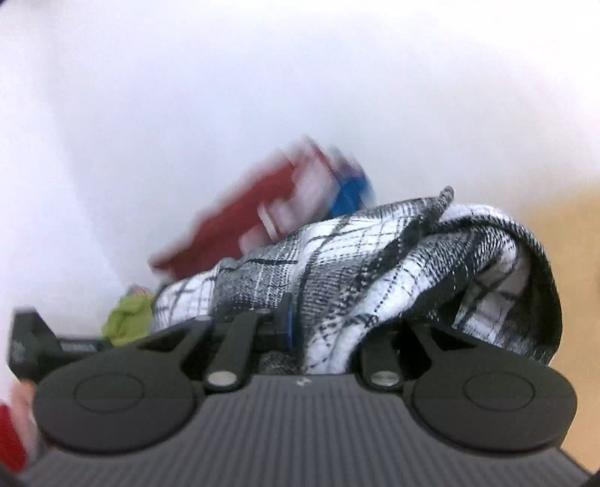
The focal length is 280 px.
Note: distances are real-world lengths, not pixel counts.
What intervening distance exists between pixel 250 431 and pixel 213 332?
0.155 feet

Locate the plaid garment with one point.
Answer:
(375,262)

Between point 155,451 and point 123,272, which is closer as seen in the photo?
point 155,451

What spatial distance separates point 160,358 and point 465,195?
0.68 metres

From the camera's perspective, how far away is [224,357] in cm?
6.9

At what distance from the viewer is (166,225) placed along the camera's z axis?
2.496 ft

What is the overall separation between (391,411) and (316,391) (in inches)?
0.66

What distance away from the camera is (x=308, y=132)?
1.901 feet

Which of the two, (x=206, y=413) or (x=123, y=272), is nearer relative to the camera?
(x=206, y=413)

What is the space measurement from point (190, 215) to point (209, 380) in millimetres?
734

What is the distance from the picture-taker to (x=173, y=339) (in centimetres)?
7.9

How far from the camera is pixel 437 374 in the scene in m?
0.06

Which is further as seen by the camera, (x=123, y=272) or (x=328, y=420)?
(x=123, y=272)

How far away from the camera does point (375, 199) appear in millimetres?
622

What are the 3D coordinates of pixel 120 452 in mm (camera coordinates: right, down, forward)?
(-32, 37, 31)

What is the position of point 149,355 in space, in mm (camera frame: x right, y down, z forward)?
(-41, 30, 63)

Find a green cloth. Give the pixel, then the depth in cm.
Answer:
(127, 314), 80.7 cm

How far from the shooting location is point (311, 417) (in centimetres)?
4.7

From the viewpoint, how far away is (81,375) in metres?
0.05
